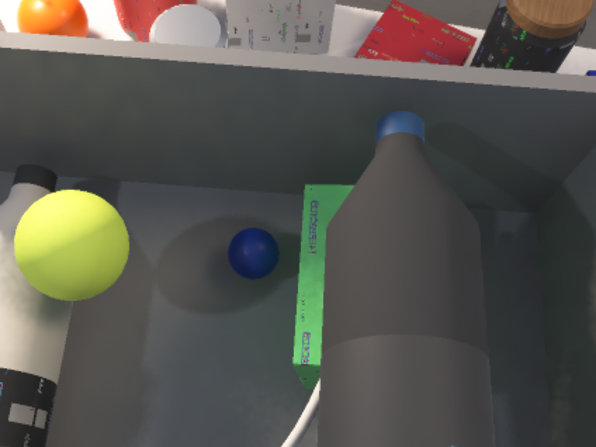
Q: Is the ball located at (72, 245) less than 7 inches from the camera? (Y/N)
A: N
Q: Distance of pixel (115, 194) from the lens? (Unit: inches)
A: 22.2
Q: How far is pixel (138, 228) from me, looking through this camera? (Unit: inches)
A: 21.8
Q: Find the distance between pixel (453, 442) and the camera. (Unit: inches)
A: 12.1
